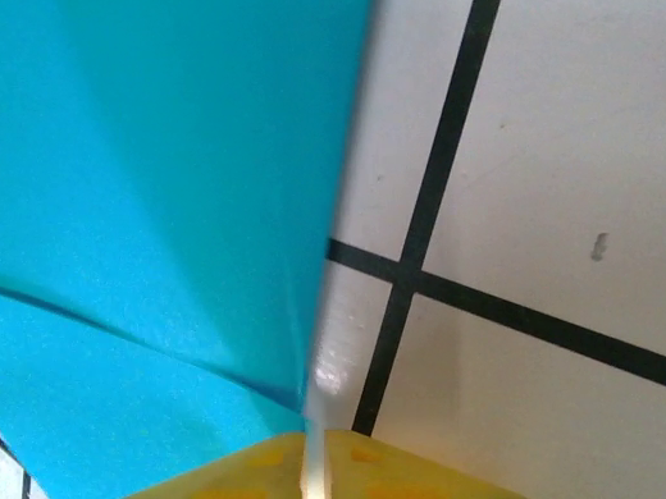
**Question:** Tell me the distance from the viewpoint to the surface at [19, 131].
**Answer:** The surface at [19, 131] is at a depth of 12.6 centimetres.

**Question:** Tell me the distance from the viewpoint to the paper at [126, 151].
**Answer:** The paper at [126, 151] is at a depth of 10.8 centimetres.

**Question:** Tell me the distance from the viewpoint to the surface at [634, 132].
**Answer:** The surface at [634, 132] is at a depth of 6.8 centimetres.

**Question:** Tell me the distance from the viewpoint to the surface at [108, 127].
**Answer:** The surface at [108, 127] is at a depth of 11.0 centimetres.

**Question:** Tell me the distance from the viewpoint to the surface at [597, 183].
**Answer:** The surface at [597, 183] is at a depth of 7.0 centimetres.

